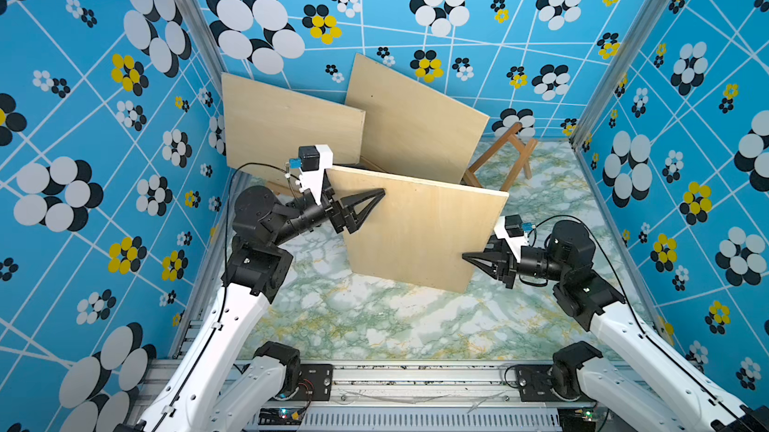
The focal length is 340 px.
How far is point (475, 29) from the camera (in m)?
0.967
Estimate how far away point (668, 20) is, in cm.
85.2
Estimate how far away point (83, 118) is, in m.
0.604
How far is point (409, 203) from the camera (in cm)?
60.5
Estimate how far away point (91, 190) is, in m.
0.624
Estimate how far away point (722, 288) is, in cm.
72.0
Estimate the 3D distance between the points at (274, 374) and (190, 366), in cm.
23.2
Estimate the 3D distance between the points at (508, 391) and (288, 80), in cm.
102.4
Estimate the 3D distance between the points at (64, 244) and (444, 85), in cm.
98.1
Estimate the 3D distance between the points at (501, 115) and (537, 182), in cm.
26.3
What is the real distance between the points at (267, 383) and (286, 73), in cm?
82.6
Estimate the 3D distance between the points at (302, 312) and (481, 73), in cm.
86.5
